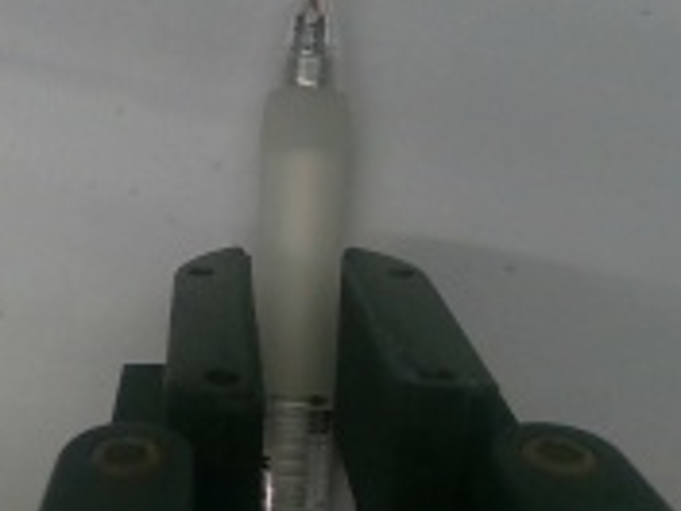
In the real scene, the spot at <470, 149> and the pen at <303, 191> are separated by 0.027 m, point to point.
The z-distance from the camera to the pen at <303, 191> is 0.104 m.
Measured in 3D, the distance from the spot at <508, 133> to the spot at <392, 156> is 0.016 m.
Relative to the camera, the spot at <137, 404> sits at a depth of 0.077 m.
